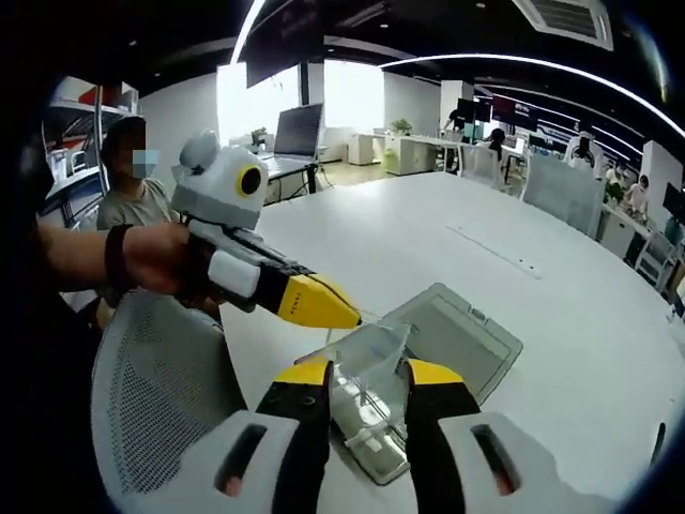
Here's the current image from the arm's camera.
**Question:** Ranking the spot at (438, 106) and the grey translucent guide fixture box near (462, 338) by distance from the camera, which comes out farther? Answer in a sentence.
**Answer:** It's the spot at (438, 106).

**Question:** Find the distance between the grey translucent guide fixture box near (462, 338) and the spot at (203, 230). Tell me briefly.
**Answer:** Around 11.7 inches, point to point.

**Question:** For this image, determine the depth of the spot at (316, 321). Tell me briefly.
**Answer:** Approximately 4.9 inches.

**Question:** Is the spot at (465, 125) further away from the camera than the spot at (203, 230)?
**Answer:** Yes.

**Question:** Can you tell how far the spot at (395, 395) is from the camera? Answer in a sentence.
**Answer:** The spot at (395, 395) sits about 9.0 inches away.

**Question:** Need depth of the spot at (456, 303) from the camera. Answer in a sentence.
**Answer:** I'd estimate 11.7 inches.

